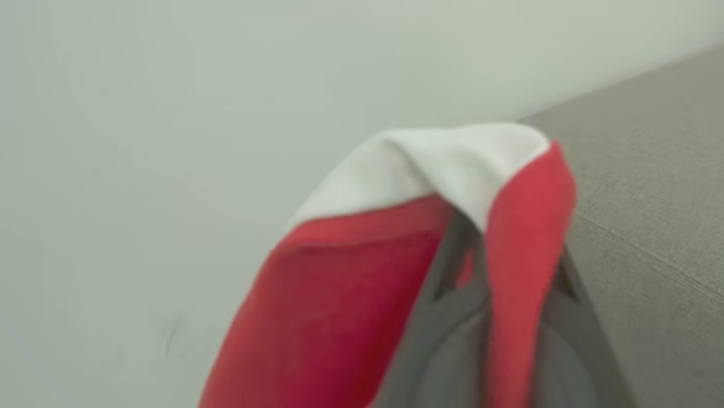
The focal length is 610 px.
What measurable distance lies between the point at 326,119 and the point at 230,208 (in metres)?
0.122

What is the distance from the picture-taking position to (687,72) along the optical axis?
798 millimetres

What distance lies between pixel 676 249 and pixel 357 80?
0.349 meters

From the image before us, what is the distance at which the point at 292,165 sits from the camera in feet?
2.080

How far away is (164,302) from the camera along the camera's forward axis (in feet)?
2.080

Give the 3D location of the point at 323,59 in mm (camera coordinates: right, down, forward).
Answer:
(-37, -137, 589)

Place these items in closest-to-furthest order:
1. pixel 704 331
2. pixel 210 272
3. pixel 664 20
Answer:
pixel 704 331 → pixel 210 272 → pixel 664 20

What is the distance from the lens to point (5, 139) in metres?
0.481

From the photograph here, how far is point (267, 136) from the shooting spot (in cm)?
60.1

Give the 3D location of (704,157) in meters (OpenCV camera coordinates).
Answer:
(0.354, -0.044, 0.575)

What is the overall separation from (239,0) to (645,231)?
15.95 inches

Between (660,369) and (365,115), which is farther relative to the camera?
(365,115)

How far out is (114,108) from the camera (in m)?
0.509

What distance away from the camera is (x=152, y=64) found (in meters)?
0.507

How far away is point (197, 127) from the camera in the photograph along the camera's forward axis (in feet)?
1.828

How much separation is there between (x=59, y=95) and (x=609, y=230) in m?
0.456

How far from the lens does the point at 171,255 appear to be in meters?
0.610

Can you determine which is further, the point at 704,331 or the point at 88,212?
the point at 88,212

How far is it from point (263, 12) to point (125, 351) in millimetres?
339

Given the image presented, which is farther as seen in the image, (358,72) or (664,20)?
(664,20)

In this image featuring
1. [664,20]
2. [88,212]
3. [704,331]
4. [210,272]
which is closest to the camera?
[704,331]

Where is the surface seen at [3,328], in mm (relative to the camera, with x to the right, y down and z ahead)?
(-274, 94, 556)

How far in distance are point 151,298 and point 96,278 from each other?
5.7 centimetres
